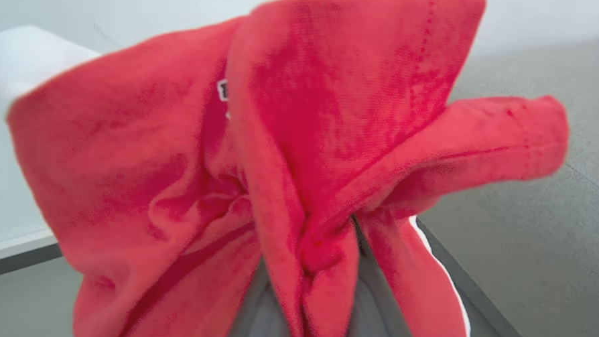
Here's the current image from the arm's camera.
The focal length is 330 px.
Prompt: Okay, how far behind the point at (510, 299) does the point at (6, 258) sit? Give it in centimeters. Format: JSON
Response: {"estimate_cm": 8.3}

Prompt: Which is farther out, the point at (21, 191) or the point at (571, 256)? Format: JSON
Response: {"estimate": "point at (21, 191)"}

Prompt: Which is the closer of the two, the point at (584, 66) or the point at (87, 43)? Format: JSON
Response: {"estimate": "point at (87, 43)"}

